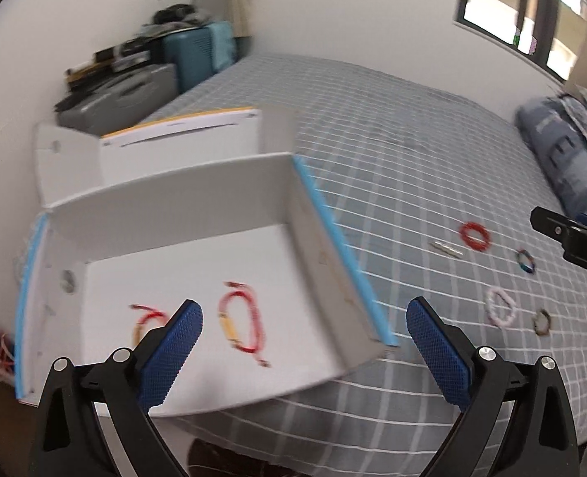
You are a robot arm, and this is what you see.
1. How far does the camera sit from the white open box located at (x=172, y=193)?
26.8 centimetres
